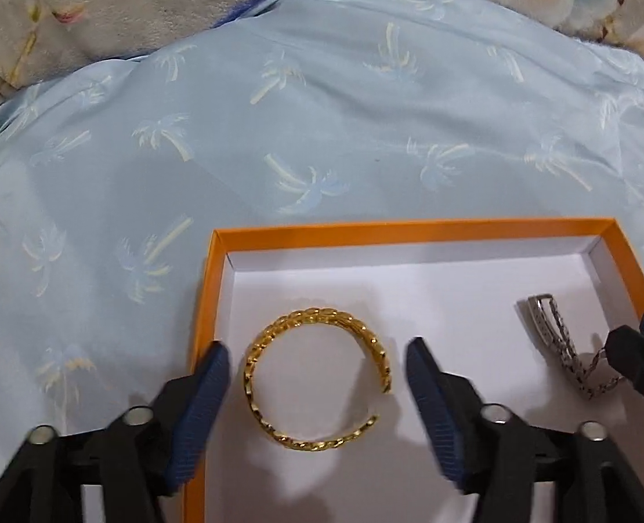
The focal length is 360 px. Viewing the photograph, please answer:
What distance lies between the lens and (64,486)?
47mm

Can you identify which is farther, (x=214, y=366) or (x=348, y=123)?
(x=348, y=123)

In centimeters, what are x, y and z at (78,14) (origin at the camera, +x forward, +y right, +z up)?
(20.9, -22.3, 22.5)

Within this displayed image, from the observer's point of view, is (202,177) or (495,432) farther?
(202,177)

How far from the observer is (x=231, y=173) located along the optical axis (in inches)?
7.65

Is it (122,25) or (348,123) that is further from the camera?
(122,25)

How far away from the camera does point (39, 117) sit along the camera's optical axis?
212mm

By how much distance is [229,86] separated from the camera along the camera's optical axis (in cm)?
22.3

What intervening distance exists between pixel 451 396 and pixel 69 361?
0.545ft

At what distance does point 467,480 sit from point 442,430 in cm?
1.7

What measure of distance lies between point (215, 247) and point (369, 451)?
10.2cm

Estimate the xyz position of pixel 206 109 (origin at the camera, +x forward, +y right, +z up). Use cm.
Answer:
(21.5, -7.8, 10.2)

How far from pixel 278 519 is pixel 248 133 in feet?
0.669

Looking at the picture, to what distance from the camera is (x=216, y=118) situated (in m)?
0.211

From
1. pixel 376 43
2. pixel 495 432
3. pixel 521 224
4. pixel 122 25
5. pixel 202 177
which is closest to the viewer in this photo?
pixel 495 432

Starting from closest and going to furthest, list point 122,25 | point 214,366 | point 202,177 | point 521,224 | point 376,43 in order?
1. point 214,366
2. point 521,224
3. point 202,177
4. point 376,43
5. point 122,25

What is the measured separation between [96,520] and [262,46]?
0.312 metres

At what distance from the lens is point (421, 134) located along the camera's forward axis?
206 mm

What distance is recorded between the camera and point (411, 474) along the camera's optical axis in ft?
0.379

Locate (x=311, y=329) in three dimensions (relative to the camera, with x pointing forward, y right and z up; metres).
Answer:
(0.148, -0.004, -0.028)

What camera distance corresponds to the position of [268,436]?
12.5 centimetres

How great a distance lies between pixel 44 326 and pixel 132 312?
59 millimetres

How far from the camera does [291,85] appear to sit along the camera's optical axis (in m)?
0.221
